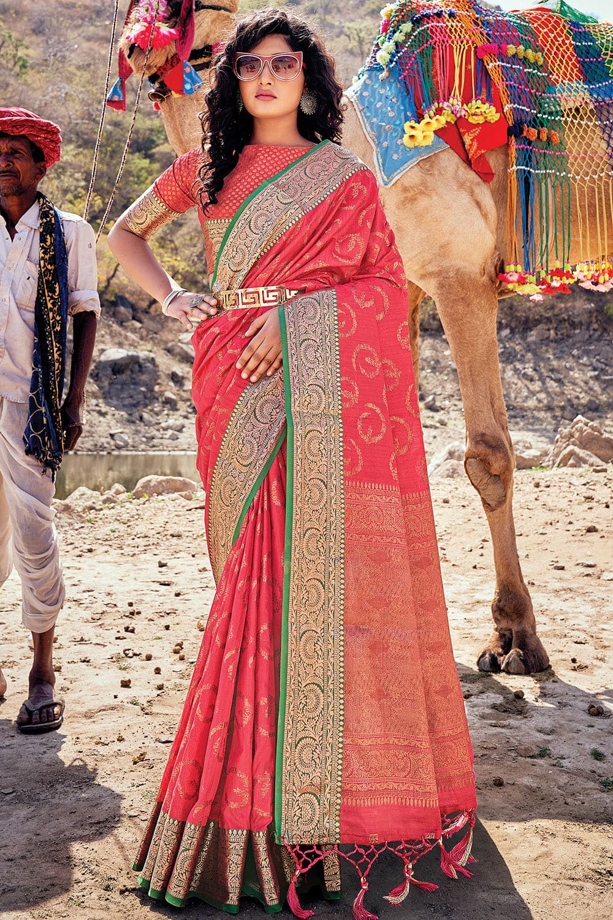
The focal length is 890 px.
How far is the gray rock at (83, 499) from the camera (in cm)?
884.4
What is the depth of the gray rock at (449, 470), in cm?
997.7
